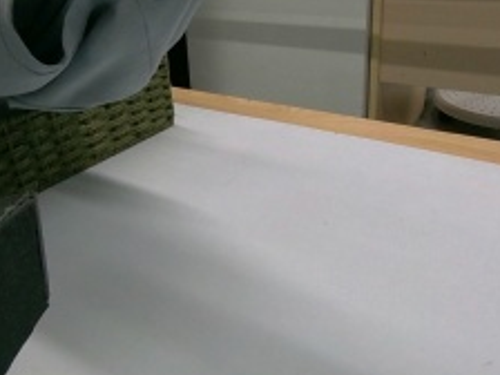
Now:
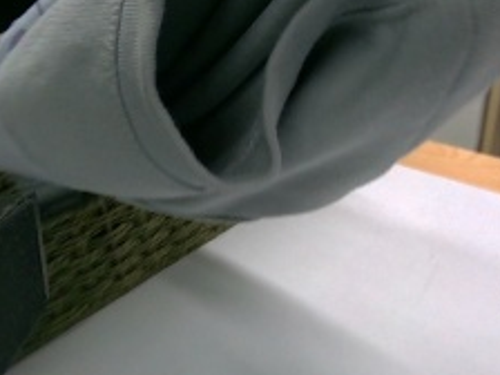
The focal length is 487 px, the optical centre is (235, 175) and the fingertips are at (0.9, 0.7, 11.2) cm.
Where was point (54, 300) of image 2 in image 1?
out of view
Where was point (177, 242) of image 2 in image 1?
[65, 163]
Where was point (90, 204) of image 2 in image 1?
out of view
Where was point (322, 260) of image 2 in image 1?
[169, 170]
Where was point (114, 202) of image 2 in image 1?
[12, 120]
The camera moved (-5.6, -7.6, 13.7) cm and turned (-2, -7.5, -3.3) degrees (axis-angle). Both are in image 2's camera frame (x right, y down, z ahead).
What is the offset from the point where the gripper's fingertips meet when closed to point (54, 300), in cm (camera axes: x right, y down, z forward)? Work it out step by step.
In image 1: out of view, so can't triangulate
Depth ≈ 26.4 cm
Right of the camera = (x - centre x) · depth / focal length = (54 - 235) · 26.4 / 487 = -9.8 cm
Down from the camera = (y - centre y) · depth / focal length = (300 - 175) · 26.4 / 487 = 6.8 cm
From the fingertips = (right, down, depth) - fingertips = (-9.8, 6.8, 26.4) - (0.9, 0.7, 11.2) = (-10.7, 6.1, 15.2) cm
Is that point where the fingertips would close? no
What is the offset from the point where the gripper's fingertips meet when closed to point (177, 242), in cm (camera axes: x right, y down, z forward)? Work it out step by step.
In image 1: (65, 163)
Lens distortion: small
With the camera's turn undone = (65, 163) rotated by (2, 7.5, 3.3) degrees = (135, 139)
Disparity in y = 139 - 242 = -103 px
Pixels from centre = 139 - 175 = -36 px
Depth = (focal length · move down - pixels from centre · move ahead) / disparity = (487 · (-7.6) - (-36) · 13.7) / (-103) = (-3701.2 - (-493.2)) / (-103) = -3208 / (-103) = 31.1 cm
Right of the camera = (x - centre x) · depth / focal length = (177 - 235) · 31.1 / 487 = -3.7 cm
Down from the camera = (y - centre y) · depth / focal length = (242 - 175) · 31.1 / 487 = 4.3 cm
From the fingertips = (right, down, depth) - fingertips = (-3.7, 4.3, 31.1) - (0.9, 0.7, 11.2) = (-4.6, 3.6, 19.9) cm
Is that point where the fingertips would close? no
